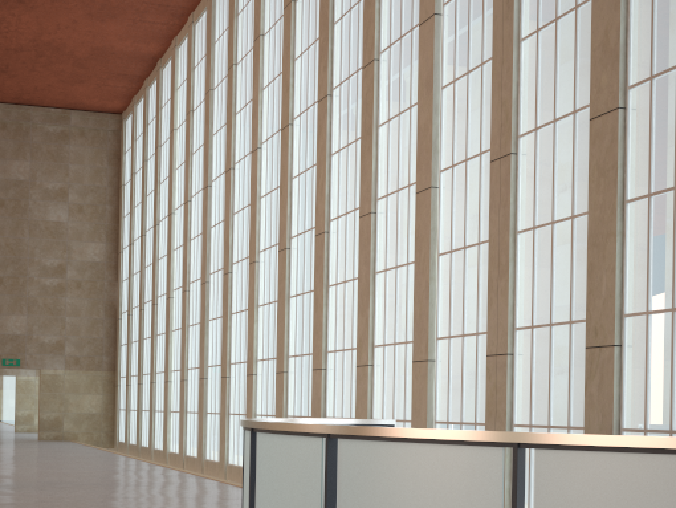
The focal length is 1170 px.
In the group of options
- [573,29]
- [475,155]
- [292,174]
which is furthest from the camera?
[292,174]

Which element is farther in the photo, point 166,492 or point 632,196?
point 166,492

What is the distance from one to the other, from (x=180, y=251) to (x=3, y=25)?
11.8 metres

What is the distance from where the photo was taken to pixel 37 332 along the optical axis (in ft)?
198

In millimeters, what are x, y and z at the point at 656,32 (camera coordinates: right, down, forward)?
(4511, -3099, 17361)

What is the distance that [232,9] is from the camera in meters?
40.8

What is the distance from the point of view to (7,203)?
6062 centimetres

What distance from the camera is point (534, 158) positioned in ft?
66.8

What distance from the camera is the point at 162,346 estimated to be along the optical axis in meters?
50.3

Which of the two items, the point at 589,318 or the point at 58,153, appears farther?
the point at 58,153

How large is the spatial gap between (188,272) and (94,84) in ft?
51.8

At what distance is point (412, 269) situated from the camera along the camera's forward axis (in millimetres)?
25057

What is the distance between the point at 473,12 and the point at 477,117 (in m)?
2.07

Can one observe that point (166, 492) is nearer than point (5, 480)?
Yes

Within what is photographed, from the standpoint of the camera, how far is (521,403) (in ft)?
66.2

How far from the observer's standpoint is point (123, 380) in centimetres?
5968

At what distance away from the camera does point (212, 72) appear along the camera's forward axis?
43.6 metres

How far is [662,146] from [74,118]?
161 feet

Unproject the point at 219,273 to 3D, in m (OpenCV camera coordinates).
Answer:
(-4.17, 0.71, 41.31)

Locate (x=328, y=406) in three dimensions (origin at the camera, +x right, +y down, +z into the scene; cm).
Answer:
(-25, 387, 2961)

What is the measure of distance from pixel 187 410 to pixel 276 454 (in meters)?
33.6

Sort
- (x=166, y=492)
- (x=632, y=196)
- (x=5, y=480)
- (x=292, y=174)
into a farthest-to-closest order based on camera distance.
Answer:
(x=292, y=174) → (x=5, y=480) → (x=166, y=492) → (x=632, y=196)

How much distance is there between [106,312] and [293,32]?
31.0m
